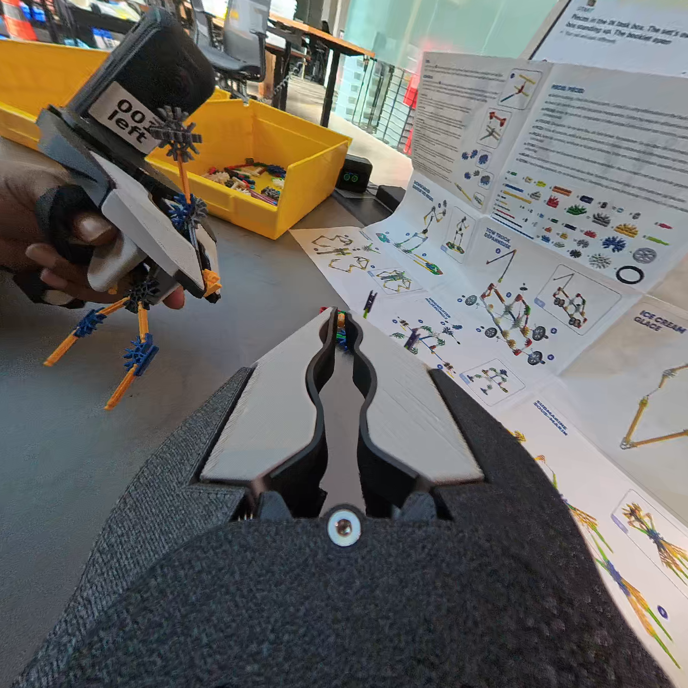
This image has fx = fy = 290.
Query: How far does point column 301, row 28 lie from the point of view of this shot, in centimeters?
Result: About 235.6 centimeters
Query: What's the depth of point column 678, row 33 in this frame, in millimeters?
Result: About 262 millimeters
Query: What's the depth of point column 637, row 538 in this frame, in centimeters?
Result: About 23.6 centimeters
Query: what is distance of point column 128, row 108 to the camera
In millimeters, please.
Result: About 193 millimeters
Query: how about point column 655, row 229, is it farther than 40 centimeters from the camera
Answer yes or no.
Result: No
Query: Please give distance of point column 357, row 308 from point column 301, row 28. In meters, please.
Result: About 3.250 meters
